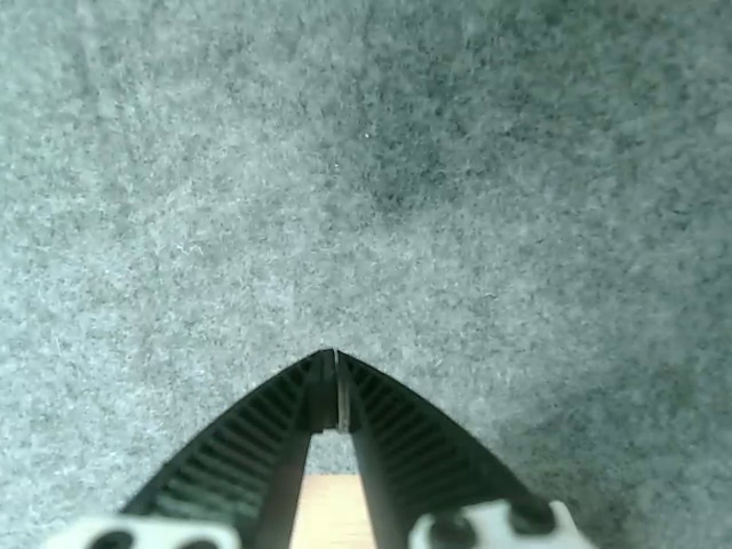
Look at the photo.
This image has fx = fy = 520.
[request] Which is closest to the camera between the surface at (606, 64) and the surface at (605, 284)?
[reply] the surface at (606, 64)
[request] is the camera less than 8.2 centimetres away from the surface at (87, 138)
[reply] no
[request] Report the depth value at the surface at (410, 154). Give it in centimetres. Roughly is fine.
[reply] 16 centimetres
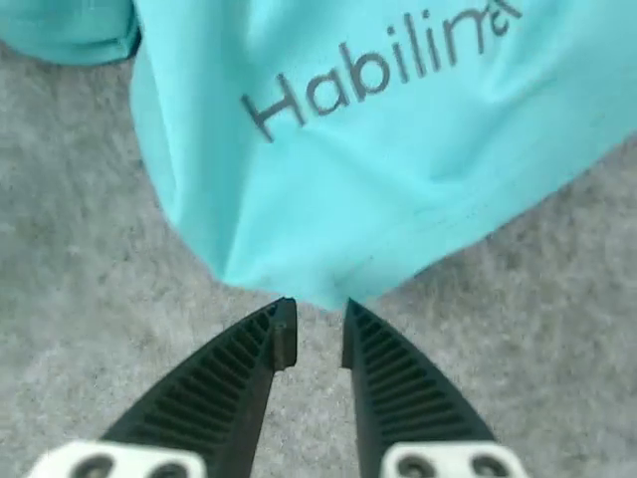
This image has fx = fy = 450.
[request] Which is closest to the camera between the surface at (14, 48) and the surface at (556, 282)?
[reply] the surface at (14, 48)
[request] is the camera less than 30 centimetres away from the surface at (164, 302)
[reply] yes
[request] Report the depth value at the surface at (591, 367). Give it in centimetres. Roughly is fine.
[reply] 20 centimetres
